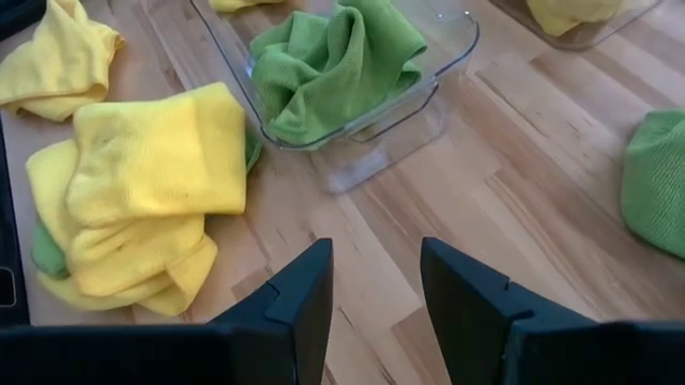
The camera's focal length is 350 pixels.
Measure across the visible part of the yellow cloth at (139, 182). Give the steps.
Actual size ≈ 19.0 cm
Edge pixels: (131, 102), (153, 310)
Apparent size = √((153 − 131)² + (310 − 102)²) = 209 px
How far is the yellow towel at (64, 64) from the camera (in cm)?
44.0
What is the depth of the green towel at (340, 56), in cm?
31.0
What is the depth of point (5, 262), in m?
0.34
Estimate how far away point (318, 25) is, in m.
0.38
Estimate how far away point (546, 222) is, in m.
0.28
